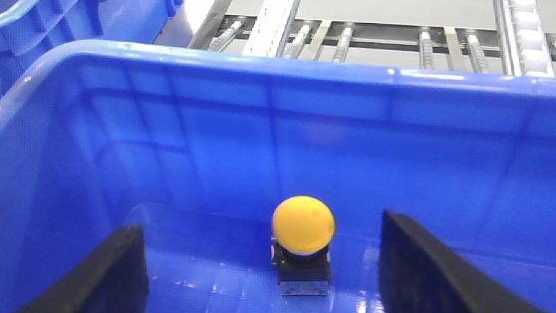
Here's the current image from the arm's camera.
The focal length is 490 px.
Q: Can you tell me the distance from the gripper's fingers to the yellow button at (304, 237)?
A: That's about 0.175 m.
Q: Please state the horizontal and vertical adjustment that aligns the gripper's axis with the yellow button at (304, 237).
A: Move 0.028 m to the right and 0.093 m down.
